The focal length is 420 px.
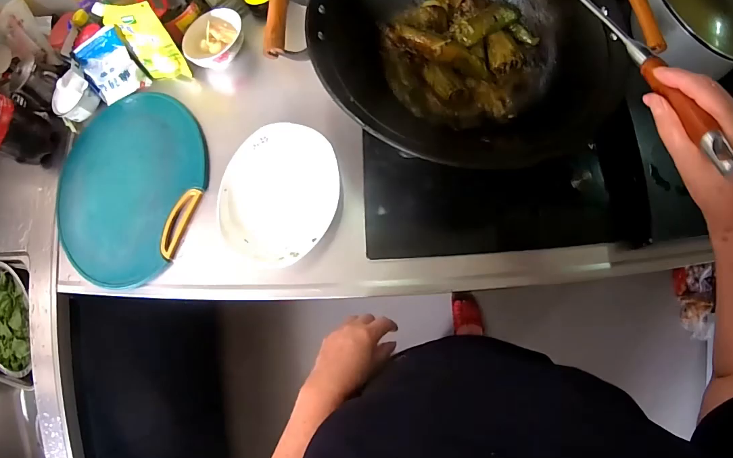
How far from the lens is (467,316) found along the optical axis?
1266mm

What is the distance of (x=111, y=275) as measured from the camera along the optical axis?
615mm

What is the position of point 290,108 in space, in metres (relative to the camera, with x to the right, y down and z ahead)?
(-0.133, -0.207, 0.689)

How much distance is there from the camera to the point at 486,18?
49.3 cm

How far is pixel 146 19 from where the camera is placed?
0.53 m

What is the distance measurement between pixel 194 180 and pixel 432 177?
0.37 meters

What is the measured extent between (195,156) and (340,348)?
0.39m

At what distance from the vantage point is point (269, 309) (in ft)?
3.72

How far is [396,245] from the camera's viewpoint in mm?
582

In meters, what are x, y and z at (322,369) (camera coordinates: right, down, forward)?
(-0.052, 0.163, 0.463)

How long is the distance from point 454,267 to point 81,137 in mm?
749

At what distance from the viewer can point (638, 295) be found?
1.17 meters

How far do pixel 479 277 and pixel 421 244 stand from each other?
9.9cm

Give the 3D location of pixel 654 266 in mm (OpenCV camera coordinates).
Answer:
(448, 64, 535)

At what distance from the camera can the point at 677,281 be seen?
1.15m

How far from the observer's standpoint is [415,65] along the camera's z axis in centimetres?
52.0

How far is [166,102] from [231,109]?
0.420 ft

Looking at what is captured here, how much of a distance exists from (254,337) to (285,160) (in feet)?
2.45
